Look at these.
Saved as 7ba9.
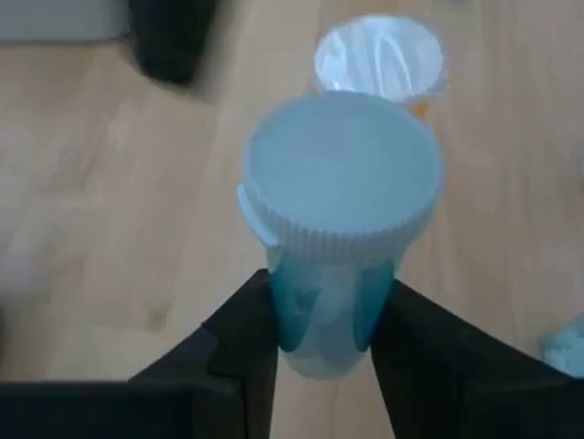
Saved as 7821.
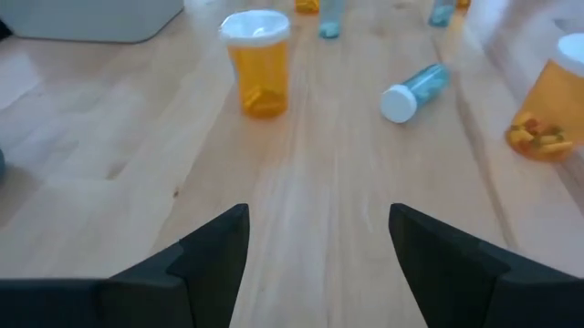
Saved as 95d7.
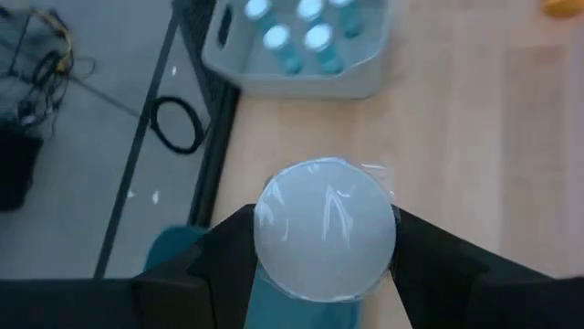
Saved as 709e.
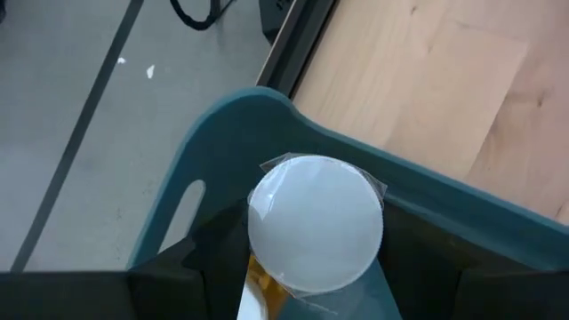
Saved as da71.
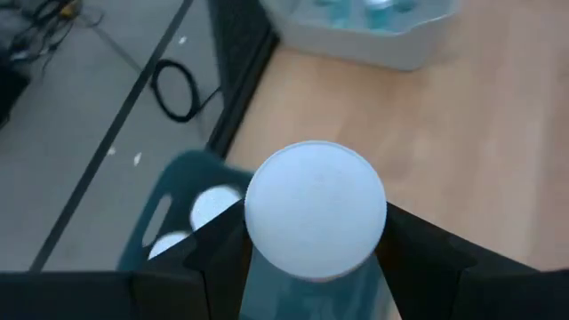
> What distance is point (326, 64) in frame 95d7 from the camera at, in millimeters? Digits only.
331
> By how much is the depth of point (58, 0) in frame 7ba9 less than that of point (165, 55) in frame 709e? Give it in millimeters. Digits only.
925
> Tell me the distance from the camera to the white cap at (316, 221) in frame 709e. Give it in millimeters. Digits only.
96
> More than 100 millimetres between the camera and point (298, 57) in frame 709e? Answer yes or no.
Yes.
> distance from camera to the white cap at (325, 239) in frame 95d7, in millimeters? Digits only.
90
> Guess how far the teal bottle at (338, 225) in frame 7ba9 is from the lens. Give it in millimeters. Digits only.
52
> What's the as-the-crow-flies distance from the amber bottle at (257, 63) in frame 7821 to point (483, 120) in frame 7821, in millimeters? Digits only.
171
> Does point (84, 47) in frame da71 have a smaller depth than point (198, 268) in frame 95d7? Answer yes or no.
No.
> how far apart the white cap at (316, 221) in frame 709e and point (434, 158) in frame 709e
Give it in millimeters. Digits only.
102
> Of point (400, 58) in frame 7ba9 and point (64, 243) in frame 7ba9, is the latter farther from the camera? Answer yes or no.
Yes.
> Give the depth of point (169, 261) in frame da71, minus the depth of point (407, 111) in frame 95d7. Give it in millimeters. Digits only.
-252
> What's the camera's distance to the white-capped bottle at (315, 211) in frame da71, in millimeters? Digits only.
88
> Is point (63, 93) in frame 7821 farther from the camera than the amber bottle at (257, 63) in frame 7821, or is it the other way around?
point (63, 93) in frame 7821
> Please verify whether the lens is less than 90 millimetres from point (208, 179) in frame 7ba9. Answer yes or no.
No.
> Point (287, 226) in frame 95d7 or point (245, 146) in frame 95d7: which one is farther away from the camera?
point (245, 146) in frame 95d7
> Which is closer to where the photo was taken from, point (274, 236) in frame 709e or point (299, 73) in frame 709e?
point (274, 236) in frame 709e
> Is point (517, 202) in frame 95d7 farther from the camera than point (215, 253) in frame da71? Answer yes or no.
Yes.
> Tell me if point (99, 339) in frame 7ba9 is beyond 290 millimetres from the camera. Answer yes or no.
No.
